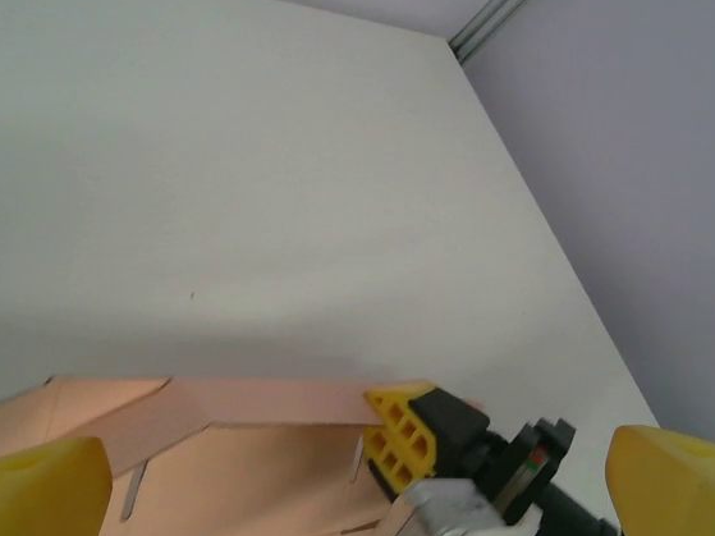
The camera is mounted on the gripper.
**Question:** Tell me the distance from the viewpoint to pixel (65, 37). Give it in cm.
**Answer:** about 34.5 cm

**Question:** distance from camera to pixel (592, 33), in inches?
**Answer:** about 25.6 in

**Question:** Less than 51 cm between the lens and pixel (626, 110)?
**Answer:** no

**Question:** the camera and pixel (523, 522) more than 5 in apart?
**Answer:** yes

